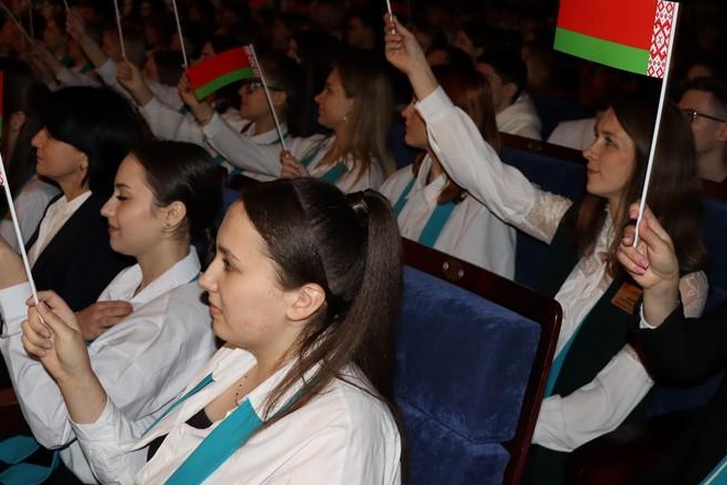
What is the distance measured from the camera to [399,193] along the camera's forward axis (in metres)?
3.35

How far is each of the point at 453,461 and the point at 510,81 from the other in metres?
2.85

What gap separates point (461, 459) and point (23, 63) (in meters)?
2.89

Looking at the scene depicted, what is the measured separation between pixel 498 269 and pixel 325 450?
1700mm

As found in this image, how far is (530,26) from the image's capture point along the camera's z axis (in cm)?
721

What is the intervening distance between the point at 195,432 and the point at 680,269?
47.9 inches

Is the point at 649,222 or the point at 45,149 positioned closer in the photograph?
the point at 649,222

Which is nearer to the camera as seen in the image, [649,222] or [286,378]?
[286,378]

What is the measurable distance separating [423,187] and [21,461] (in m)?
1.45

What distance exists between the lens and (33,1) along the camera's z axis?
8.94m

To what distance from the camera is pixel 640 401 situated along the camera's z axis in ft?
7.47

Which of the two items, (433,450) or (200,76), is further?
(200,76)

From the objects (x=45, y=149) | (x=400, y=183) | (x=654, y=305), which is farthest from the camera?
(x=400, y=183)

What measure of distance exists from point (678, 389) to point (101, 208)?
1.41 meters

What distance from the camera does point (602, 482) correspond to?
2.12 meters

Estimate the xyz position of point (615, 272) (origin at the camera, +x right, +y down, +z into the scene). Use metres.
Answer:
(0.56, 0.07, 2.34)

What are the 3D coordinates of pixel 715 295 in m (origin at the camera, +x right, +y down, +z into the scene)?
(0.84, 0.13, 2.53)

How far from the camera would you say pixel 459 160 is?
2703 mm

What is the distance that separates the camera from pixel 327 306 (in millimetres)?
1500

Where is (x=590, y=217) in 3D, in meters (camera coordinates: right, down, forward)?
(0.55, -0.06, 2.53)

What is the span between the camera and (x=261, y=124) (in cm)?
446

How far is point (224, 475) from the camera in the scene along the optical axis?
1.40 metres

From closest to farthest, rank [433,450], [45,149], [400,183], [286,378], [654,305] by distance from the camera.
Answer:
[286,378]
[433,450]
[654,305]
[45,149]
[400,183]
